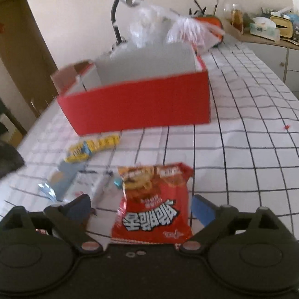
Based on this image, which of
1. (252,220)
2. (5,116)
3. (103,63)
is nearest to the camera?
(252,220)

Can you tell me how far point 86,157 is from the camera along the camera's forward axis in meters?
0.30

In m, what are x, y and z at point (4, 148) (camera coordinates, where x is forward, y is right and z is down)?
(0.127, -0.146, -0.002)

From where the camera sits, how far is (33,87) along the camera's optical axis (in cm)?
188.2

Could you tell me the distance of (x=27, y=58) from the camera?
5.546 feet

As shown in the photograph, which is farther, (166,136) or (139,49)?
(139,49)

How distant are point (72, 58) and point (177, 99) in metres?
1.19

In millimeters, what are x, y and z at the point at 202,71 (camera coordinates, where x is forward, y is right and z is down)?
(219, 76, -113)

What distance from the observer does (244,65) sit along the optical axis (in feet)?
1.45

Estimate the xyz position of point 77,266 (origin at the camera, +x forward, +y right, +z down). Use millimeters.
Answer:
(41, -23, 37)

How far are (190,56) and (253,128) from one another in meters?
0.24

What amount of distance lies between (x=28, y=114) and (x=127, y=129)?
2183 millimetres

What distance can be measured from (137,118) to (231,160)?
0.573 feet

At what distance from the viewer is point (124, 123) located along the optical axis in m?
0.32

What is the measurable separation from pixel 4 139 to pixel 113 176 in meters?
1.76

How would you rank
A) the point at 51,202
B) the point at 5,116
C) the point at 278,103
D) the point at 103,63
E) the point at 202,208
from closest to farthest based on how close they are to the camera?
the point at 202,208
the point at 51,202
the point at 278,103
the point at 103,63
the point at 5,116

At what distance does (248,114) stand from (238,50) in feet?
1.46

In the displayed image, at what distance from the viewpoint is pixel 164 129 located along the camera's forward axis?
31.2cm

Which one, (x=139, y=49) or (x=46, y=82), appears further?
(x=46, y=82)

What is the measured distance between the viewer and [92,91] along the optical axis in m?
0.26

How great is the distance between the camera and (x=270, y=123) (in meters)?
0.26

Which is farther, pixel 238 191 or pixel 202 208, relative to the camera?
pixel 238 191

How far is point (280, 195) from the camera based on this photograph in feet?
0.58
